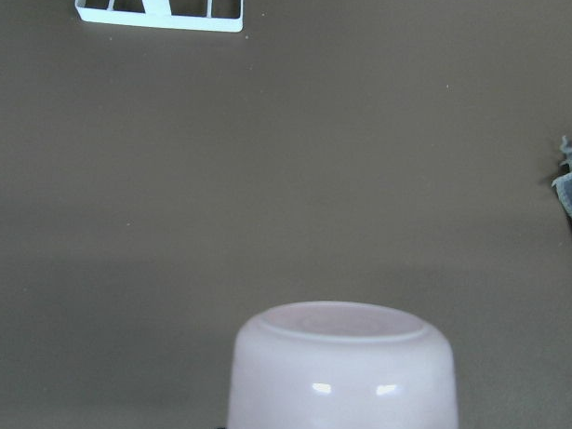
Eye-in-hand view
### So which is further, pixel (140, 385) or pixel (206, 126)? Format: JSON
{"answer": "pixel (206, 126)"}

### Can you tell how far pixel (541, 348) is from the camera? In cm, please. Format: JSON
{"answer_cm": 30.9}

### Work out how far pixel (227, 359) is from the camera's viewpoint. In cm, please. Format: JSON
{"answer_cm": 28.8}

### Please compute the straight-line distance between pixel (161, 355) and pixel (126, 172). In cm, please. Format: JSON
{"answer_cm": 13.2}

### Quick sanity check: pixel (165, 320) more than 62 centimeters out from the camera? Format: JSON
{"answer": false}

